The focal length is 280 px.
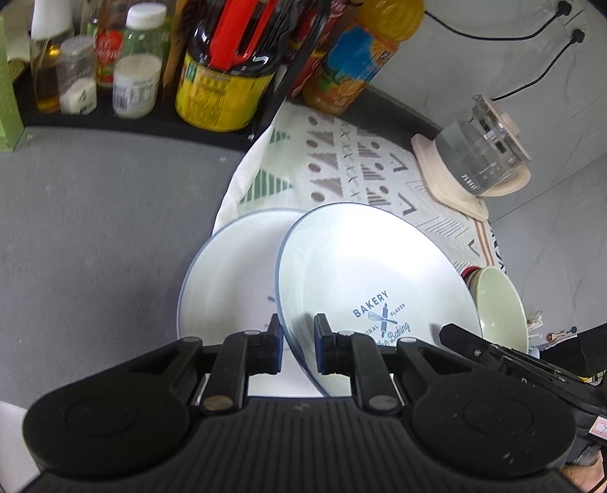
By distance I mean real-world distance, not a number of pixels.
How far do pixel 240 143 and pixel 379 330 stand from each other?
0.253m

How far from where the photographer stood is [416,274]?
0.218 metres

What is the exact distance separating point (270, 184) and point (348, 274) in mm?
166

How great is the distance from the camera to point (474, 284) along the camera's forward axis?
0.902 feet

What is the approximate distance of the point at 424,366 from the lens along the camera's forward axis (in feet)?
0.249

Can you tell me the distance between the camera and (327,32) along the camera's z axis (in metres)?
0.306

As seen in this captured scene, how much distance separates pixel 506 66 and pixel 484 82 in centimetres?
7.0

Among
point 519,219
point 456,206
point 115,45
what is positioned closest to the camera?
point 115,45

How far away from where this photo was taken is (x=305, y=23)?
290 mm

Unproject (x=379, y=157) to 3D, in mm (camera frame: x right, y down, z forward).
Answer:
(133, -162, 445)

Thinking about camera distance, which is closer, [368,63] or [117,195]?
[117,195]

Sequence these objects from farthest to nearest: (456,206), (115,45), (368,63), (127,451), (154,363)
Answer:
(456,206)
(368,63)
(115,45)
(154,363)
(127,451)

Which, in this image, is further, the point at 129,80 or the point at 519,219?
the point at 519,219

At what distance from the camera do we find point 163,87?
0.258m

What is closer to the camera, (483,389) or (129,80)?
(483,389)

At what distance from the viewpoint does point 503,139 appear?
14.10 inches

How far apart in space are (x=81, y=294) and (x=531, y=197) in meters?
1.359

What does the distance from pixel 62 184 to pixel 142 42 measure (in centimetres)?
16.6

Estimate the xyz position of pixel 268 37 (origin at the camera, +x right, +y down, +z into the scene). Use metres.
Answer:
(-0.030, -0.206, 0.210)

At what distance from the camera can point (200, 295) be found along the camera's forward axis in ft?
0.685

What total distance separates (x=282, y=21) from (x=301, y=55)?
46 millimetres

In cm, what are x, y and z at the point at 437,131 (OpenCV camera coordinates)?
(31.8, -28.3, 55.6)

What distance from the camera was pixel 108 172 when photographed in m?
0.238
